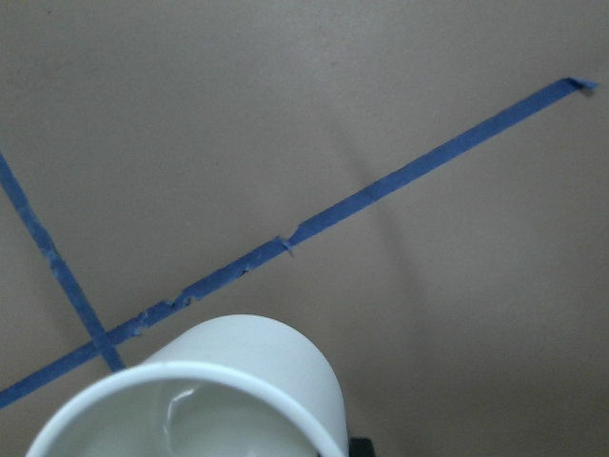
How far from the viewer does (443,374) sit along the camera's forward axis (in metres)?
0.252

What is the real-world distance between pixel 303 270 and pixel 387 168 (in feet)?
0.248

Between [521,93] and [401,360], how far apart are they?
164mm

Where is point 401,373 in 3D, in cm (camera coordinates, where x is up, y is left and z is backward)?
(-8.5, -5.5, -25.4)

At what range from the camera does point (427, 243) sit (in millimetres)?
249

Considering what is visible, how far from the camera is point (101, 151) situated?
25.8cm

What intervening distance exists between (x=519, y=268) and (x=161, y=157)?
0.214 m

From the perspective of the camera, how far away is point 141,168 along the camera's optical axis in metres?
0.257

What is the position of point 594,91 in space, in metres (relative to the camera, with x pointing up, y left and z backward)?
(0.074, -0.157, -0.239)

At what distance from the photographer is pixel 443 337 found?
251 millimetres

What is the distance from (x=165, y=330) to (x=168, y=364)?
0.118 metres

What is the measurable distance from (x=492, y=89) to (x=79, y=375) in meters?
0.293

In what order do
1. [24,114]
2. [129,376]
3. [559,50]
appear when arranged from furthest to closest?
1. [24,114]
2. [559,50]
3. [129,376]

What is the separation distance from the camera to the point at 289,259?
0.835 feet

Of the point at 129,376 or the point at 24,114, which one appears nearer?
the point at 129,376

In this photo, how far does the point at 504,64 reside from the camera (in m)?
0.241

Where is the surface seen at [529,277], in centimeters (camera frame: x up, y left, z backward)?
(-2.8, -12.5, -24.7)

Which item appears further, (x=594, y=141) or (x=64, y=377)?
(x=64, y=377)

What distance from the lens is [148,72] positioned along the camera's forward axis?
0.254 m

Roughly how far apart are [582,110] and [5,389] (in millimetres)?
376

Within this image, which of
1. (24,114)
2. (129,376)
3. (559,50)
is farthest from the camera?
(24,114)

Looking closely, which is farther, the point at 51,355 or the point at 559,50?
the point at 51,355

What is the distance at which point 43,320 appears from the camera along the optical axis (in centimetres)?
26.6
